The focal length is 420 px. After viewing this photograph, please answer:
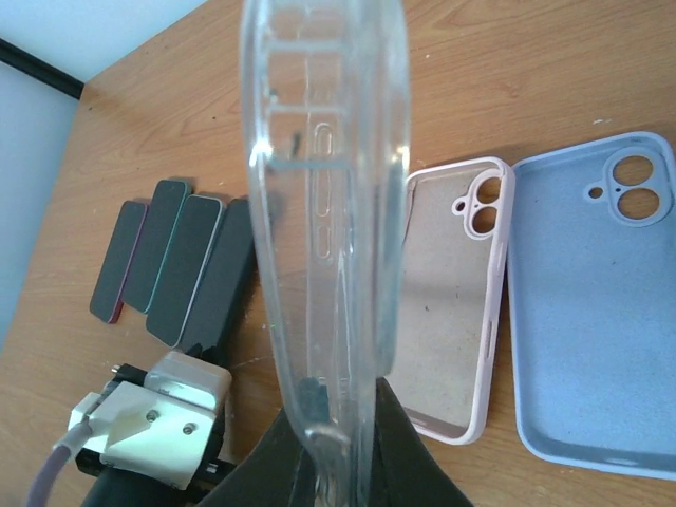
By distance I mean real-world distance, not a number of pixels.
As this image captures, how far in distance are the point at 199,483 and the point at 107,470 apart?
53 millimetres

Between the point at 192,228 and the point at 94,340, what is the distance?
216 mm

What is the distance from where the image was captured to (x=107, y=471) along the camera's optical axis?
236 mm

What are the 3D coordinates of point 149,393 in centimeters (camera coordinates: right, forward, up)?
(-9.6, 20.9, -7.2)

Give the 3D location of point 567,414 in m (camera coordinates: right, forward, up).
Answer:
(0.106, 0.189, -0.075)

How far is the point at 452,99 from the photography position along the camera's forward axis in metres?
0.28

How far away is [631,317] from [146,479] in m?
0.26

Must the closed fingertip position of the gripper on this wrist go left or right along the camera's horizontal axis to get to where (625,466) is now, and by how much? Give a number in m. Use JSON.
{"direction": "right", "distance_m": 0.117}

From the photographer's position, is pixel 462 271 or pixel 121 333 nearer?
pixel 462 271

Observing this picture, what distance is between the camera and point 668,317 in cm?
17.6

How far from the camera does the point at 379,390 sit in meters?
0.08

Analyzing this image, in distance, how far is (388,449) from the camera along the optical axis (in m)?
0.06

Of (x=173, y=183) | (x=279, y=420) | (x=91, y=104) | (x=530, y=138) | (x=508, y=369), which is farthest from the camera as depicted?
(x=91, y=104)

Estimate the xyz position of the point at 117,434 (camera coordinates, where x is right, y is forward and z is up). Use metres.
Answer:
(-0.106, 0.198, -0.089)

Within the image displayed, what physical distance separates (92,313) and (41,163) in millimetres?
472

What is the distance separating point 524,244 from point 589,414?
0.283 feet

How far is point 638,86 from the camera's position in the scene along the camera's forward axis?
0.21m

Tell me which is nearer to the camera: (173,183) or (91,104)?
(173,183)

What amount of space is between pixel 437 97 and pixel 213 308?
0.25 meters

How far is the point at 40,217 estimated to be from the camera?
2.595 ft

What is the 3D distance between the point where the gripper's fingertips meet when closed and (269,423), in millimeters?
228

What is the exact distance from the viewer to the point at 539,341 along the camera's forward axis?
0.20 meters

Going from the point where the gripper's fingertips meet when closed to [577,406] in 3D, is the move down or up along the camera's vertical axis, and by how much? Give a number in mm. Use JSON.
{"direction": "down", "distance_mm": 38}

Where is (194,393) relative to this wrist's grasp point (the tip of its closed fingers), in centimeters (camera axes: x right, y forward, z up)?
(-7.6, 11.9, -4.1)

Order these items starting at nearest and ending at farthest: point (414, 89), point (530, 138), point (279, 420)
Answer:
point (279, 420), point (530, 138), point (414, 89)

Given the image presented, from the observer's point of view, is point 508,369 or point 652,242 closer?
point 652,242

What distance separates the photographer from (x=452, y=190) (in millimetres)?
250
